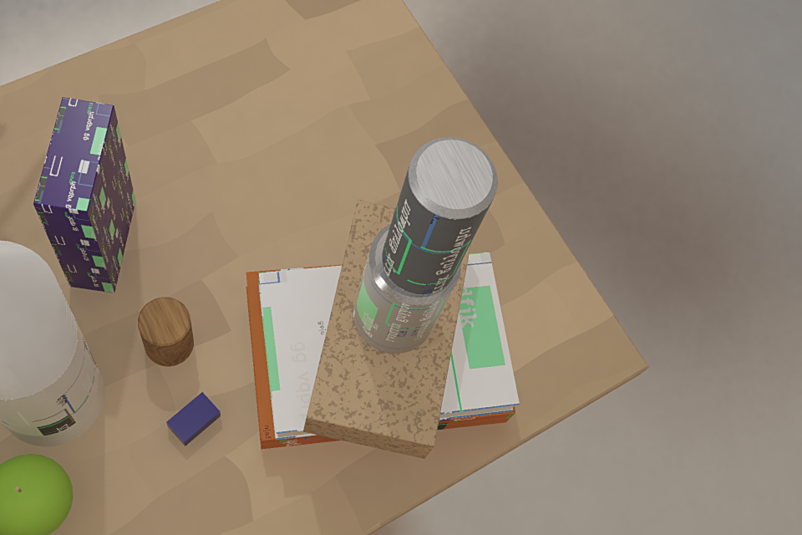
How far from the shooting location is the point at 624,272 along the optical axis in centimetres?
179.7

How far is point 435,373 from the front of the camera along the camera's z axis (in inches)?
32.15

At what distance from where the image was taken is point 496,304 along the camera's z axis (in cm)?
89.9

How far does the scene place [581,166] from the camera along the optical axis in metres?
1.865

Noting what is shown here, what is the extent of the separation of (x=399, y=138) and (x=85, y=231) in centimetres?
34.5

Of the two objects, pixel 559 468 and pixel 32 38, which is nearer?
pixel 559 468

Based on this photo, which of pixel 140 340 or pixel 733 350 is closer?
pixel 140 340

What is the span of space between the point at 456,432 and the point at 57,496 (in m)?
0.339

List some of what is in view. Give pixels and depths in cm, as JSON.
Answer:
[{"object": "box", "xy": [86, 195], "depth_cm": 76.2}, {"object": "can", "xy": [438, 214], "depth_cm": 58.7}]

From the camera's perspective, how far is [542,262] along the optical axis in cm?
98.7

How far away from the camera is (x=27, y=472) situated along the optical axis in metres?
0.791

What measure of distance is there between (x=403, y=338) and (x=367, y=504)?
0.183 meters

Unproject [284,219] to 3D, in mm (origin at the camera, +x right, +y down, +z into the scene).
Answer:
(-110, -45, 966)

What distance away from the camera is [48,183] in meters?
0.761

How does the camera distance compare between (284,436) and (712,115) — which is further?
(712,115)

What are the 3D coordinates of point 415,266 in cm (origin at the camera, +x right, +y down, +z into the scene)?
(0.9, -0.1, 66.1)

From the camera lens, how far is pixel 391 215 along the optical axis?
863 mm

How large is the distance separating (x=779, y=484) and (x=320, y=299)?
1.119 metres
